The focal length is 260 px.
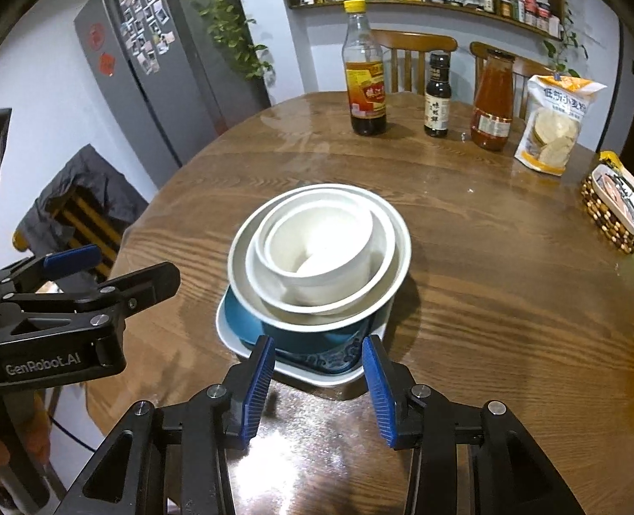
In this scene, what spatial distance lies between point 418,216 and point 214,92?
1.196 metres

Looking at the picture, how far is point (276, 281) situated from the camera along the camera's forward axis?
0.180m

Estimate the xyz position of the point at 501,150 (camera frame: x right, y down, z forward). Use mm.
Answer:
(332, -200, 360)

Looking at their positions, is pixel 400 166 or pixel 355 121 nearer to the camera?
pixel 400 166

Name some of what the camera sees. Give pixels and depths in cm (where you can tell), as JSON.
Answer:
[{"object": "blue dish", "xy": [245, 319]}, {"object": "white rectangular plate", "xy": [226, 328], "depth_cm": 21.8}]

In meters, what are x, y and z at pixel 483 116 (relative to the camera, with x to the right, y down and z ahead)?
(0.271, -0.238, 0.323)

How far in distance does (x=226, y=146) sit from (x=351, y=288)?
470mm

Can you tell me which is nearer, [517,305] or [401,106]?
[517,305]

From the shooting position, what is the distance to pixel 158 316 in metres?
0.268

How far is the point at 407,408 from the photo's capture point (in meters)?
0.070

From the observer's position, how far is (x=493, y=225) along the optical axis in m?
0.269

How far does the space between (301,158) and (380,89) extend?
0.177m

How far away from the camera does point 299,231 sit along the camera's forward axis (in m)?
0.214

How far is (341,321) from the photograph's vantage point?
0.519 ft

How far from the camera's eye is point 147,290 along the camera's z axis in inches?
4.02

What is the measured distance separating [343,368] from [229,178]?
1.159 ft

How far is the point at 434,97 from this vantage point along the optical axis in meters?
0.342

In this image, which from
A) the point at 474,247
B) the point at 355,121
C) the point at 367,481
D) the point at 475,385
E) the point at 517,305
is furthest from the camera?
the point at 355,121
